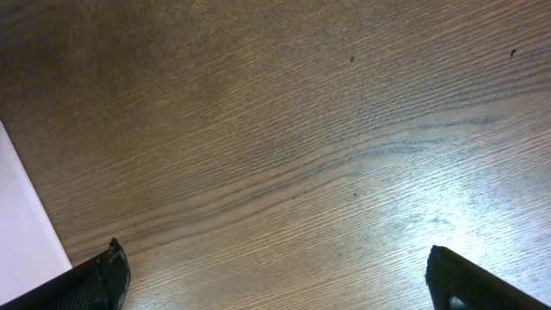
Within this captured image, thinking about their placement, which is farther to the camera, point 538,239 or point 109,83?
point 538,239

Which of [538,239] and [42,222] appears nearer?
[42,222]

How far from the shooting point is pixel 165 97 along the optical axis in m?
0.19

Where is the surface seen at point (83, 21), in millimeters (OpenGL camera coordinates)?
(-116, 81, -174)

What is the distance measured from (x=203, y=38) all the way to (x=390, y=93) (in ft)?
0.40

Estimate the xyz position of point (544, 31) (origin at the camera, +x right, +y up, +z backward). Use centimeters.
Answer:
(16.6, 7.7, -18.3)

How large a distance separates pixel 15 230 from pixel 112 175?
8.1 cm

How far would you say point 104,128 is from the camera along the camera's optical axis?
0.19 meters

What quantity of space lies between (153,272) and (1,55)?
0.566ft

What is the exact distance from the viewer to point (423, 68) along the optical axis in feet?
0.61

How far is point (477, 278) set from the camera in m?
0.07

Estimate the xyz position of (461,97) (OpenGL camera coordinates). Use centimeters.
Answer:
(12.1, 3.8, -19.1)

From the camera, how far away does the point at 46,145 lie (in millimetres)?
191

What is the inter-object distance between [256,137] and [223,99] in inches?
1.26

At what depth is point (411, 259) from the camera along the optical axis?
0.22 meters

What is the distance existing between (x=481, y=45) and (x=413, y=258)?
15.3 centimetres

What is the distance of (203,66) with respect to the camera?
0.18 meters

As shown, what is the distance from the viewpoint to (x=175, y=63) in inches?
7.13

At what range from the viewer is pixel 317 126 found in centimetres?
19.3

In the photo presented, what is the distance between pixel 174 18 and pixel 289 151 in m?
0.11
